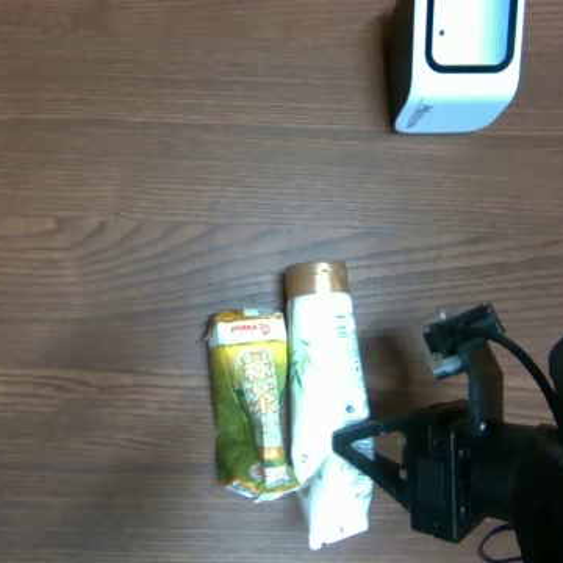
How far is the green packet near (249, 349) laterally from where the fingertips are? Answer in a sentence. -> The arm's lateral step to align the jaws with the green packet is 0.010 m right.
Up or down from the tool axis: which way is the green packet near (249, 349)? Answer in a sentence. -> In the end effector's frame, the vertical direction toward the green packet near (249, 349) is down.
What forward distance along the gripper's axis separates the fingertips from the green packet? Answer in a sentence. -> The gripper's remaining advance to be level with the green packet is 0.240 m.
